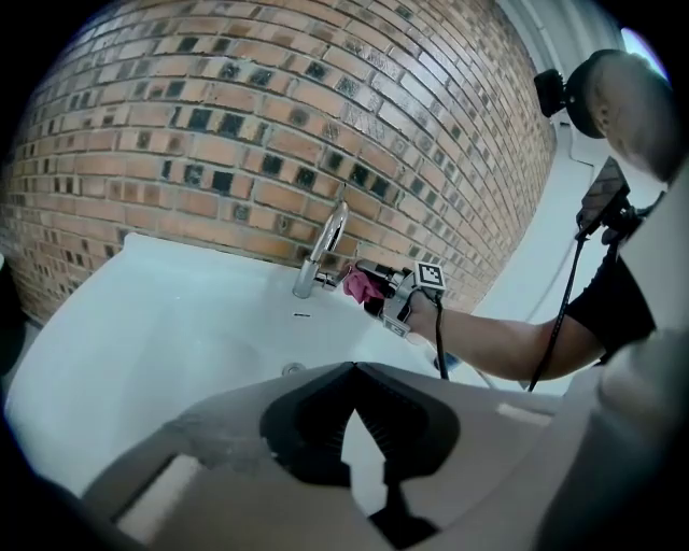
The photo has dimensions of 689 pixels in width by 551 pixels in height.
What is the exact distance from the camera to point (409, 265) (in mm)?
580

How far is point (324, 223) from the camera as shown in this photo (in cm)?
41.5

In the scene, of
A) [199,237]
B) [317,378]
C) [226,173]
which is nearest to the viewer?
[317,378]

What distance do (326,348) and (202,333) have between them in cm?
25.8

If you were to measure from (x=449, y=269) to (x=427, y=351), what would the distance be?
15.97 inches

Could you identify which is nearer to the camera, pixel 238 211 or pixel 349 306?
pixel 238 211

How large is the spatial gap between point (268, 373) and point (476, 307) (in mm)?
1363

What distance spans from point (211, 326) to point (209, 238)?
0.743 ft

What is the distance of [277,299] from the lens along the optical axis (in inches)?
14.86

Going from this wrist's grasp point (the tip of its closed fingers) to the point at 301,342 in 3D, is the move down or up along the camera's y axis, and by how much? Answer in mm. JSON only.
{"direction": "down", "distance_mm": 89}

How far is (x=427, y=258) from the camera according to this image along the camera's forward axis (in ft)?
1.933

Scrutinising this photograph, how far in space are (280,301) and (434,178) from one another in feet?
1.857

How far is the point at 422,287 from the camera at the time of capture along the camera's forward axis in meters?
0.300

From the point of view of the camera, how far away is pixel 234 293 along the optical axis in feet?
1.063

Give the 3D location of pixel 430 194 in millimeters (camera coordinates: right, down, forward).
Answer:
(258, -264, 444)

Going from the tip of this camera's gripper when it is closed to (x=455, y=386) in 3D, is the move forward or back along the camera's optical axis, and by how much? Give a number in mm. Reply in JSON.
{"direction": "back", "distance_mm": 50}

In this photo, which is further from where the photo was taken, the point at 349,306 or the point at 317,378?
the point at 349,306

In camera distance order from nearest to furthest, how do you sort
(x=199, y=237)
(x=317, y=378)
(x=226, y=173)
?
(x=317, y=378) < (x=226, y=173) < (x=199, y=237)

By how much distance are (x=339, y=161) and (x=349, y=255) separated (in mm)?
259

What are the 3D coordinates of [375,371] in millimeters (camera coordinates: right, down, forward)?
(16, 55, 88)

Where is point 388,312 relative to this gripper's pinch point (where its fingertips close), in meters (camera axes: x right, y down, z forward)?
(0.070, 0.013, 0.195)

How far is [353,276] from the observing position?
355mm

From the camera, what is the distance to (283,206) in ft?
1.168

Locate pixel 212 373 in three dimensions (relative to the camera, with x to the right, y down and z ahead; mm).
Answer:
(-223, 158, 199)

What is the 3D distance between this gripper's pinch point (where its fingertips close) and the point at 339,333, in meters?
0.307

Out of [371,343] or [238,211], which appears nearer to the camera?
[238,211]

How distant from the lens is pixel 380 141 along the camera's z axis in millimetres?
330
